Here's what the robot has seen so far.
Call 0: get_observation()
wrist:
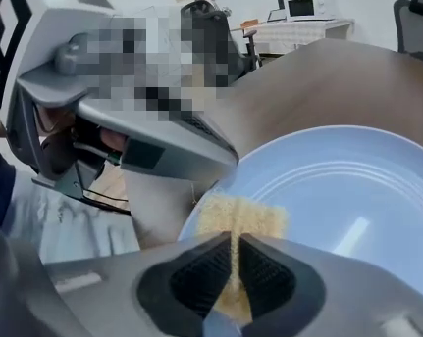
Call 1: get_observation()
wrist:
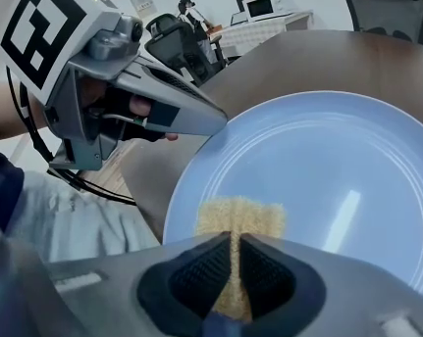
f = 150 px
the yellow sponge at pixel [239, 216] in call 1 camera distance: 123 mm
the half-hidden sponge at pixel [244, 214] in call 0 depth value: 124 mm
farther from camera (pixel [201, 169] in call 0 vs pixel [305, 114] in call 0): pixel [305, 114] in call 0
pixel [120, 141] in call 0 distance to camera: 78 mm
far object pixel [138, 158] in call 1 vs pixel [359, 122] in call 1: pixel [138, 158] in call 1
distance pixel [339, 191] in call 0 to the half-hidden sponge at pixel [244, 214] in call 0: 87 mm
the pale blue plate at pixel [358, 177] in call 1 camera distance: 99 mm
